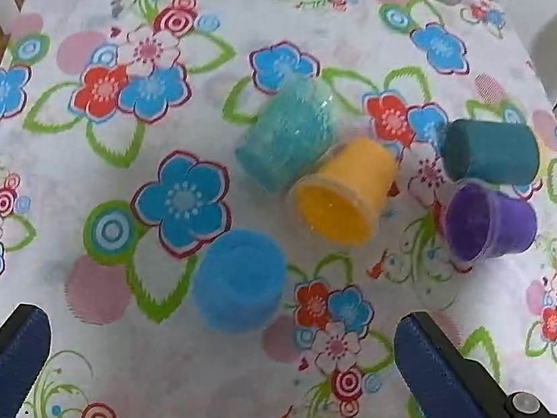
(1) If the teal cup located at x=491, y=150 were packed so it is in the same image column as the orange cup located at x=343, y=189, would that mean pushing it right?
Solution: No.
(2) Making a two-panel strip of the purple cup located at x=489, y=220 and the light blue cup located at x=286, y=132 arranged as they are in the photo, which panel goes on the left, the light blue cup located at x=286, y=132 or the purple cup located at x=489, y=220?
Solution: The light blue cup.
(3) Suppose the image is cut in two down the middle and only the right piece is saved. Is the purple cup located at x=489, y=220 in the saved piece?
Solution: Yes.
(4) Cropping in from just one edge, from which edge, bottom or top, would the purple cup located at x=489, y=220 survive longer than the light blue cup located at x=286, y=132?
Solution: Top.
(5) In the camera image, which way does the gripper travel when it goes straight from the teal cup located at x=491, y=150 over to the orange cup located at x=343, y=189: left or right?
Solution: Left.
